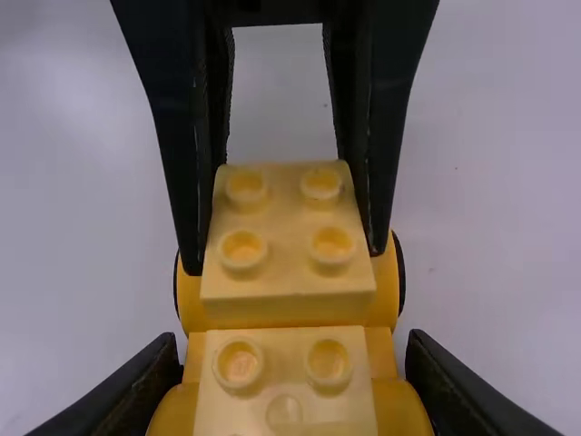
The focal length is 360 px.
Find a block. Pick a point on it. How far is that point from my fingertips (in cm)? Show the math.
Where the fingertips would meet: at (294, 352), depth ~ 9.5 cm
Block: at (281, 381), depth ~ 6.3 cm
Forward = object depth - fingertip depth = 6.3 - 9.5 = -3.2 cm
Right of the fingertips ~ -0.2 cm
Down from the fingertips ~ -0.6 cm
Distance = sqrt(forward**2 + right**2 + down**2) = sqrt((-3.2)**2 + (-0.2)**2 + (-0.6)**2) = 3.3 cm
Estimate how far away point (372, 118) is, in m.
0.070
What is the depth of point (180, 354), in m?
0.107
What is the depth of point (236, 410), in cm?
6.1
